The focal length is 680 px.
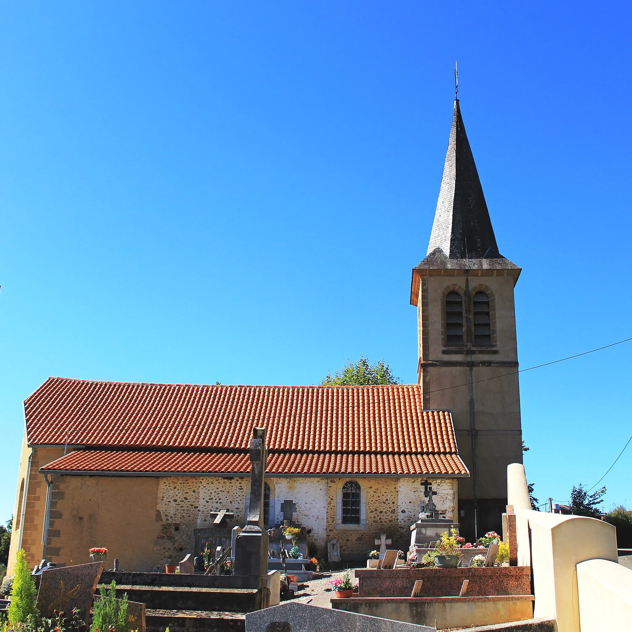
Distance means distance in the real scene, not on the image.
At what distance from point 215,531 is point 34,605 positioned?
8.64m

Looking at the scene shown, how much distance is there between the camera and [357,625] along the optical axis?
20.0ft

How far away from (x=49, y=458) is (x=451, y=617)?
13.9 m

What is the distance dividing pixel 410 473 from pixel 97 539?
856 centimetres

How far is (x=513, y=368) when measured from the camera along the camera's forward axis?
21875 mm

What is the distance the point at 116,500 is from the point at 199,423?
3.84 m

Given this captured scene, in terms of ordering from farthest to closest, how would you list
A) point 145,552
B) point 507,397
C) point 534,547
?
point 507,397 → point 145,552 → point 534,547

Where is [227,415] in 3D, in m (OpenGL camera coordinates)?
(-2.85, -3.20, -22.02)

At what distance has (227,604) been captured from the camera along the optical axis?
9.66m

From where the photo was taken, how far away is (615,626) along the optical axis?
5.77 meters

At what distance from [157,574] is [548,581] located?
577cm

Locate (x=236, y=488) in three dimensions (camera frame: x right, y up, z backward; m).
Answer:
(-2.21, -4.79, -18.92)

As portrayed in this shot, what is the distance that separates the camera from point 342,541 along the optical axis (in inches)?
730

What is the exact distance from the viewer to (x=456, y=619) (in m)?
10.4

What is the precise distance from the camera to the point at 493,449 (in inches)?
835

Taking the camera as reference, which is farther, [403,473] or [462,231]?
[462,231]

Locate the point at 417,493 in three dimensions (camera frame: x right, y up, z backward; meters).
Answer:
(2.80, -4.89, -18.77)

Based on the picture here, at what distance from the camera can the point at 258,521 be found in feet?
37.1

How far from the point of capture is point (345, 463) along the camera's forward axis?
19.2m

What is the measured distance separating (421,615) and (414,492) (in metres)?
8.33

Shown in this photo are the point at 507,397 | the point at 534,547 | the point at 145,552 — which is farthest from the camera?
the point at 507,397

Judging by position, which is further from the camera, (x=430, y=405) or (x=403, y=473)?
(x=430, y=405)

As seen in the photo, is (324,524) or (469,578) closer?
(469,578)
